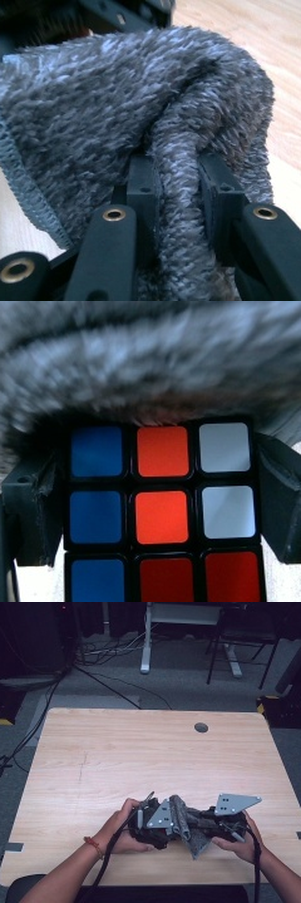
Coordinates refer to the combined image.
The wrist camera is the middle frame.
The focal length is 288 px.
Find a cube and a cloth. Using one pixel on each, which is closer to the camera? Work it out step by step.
Cube: pixel (161, 515), depth ≈ 8.5 cm
Cloth: pixel (174, 361), depth ≈ 6.3 cm
Depths: 6.3 < 8.5
Closer to the camera: cloth
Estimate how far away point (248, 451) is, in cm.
8.7
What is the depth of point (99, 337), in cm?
6.5
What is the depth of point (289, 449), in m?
0.086
